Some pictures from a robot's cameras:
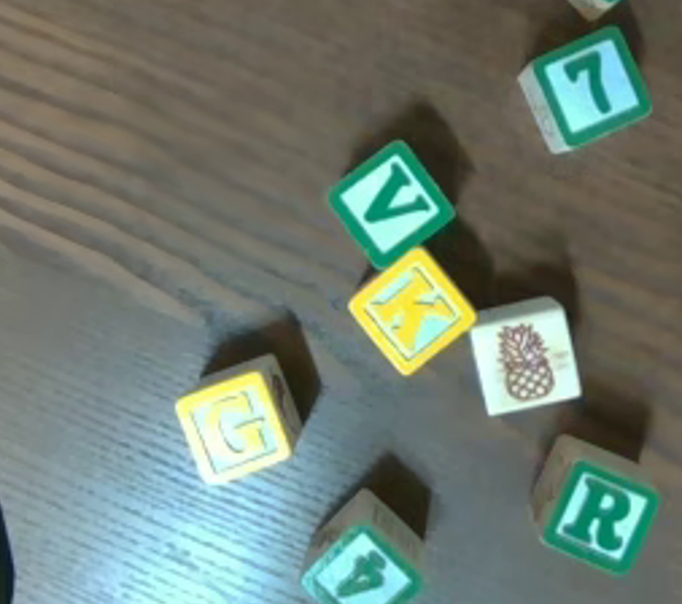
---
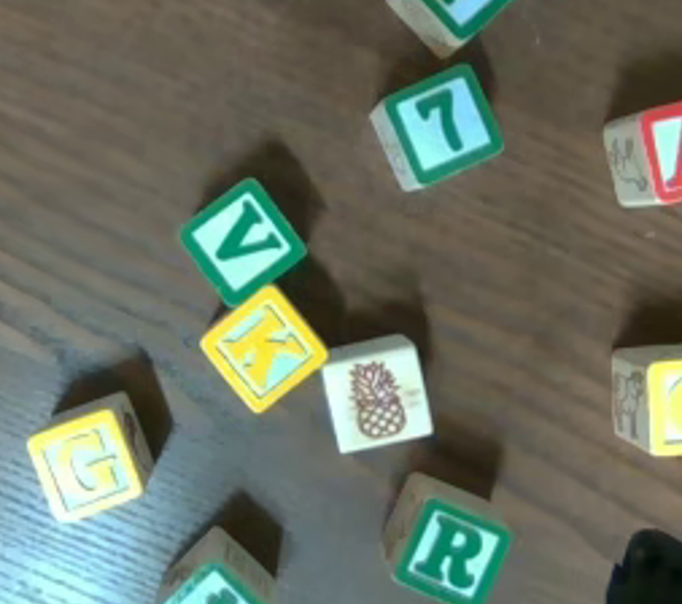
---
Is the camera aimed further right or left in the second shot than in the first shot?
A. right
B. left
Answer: A.
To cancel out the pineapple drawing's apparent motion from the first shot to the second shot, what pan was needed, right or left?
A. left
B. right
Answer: A.
